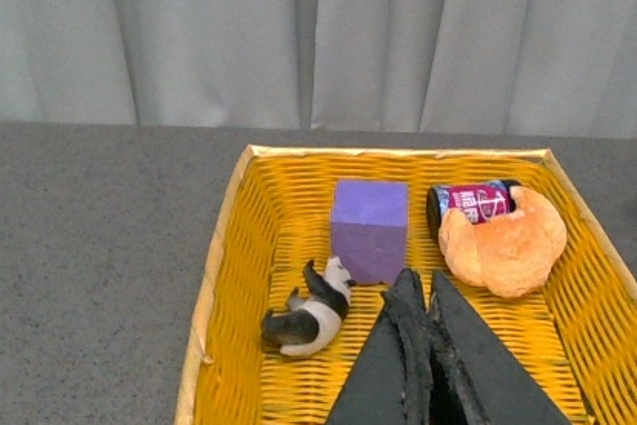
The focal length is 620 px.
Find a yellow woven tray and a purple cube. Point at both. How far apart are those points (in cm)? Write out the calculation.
Yellow woven tray: at (588, 334), depth ≈ 42.0 cm
Purple cube: at (368, 219), depth ≈ 44.9 cm
Gap in the image plane ≈ 16.9 cm
Depth gap = 44.9 - 42.0 = 2.9 cm
Straight-line distance = √(gap in the image plane² + depth gap²) = √(16.9² + 2.9²) = 17.1 cm
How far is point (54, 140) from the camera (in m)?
0.646
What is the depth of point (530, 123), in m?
0.713
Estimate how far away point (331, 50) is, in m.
0.624
